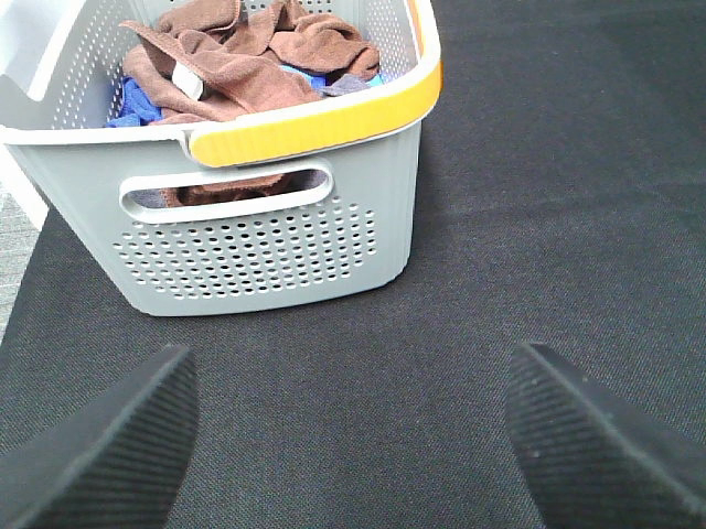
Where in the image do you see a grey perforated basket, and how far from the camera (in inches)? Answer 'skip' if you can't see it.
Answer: (266, 247), 14.3 inches
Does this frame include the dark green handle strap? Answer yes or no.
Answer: No
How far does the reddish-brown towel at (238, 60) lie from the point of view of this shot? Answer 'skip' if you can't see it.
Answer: 17.3 inches
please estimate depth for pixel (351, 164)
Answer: 12.5 inches
